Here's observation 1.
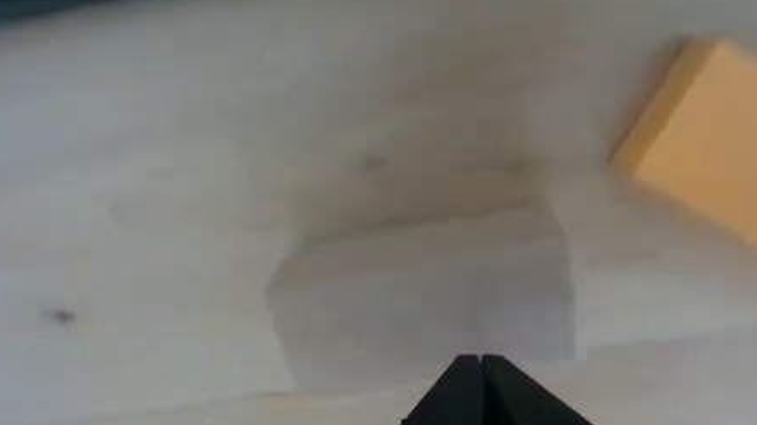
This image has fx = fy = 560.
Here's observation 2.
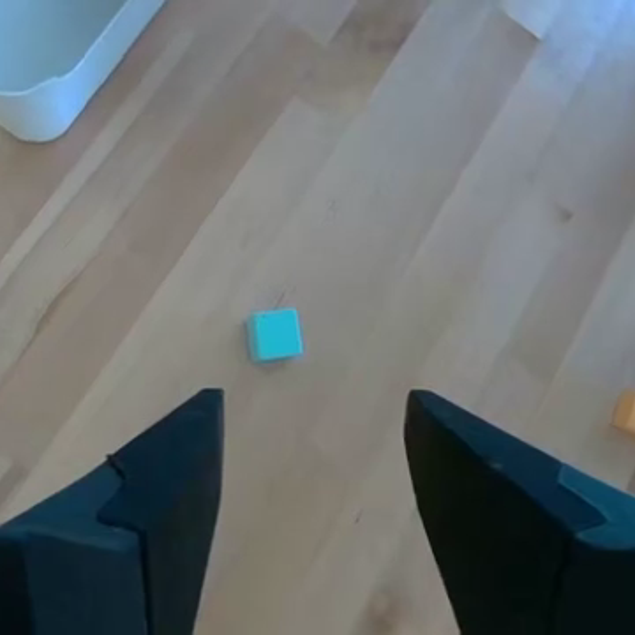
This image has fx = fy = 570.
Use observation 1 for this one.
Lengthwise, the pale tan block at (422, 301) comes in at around 7.9 cm.
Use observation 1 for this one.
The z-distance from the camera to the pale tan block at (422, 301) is 14.7 cm.
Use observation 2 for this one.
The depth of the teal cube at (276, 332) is 37.6 cm.
